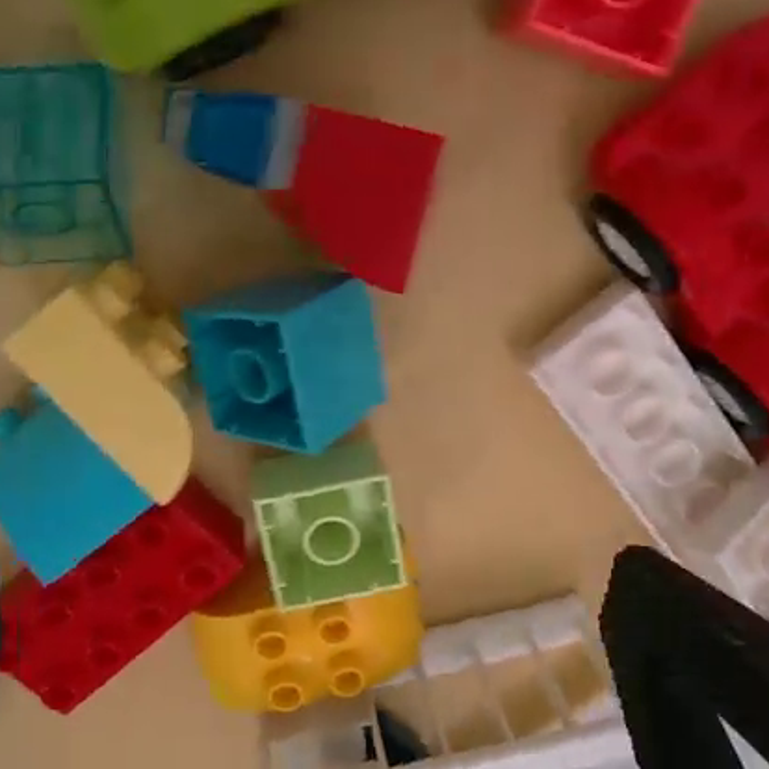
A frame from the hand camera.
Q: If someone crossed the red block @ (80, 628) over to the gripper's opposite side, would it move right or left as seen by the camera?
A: Right
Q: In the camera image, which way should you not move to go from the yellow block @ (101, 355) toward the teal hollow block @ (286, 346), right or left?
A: Left
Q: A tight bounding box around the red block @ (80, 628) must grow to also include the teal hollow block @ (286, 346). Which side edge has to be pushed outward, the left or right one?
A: Right
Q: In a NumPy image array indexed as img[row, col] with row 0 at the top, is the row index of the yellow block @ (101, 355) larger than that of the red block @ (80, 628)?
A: No
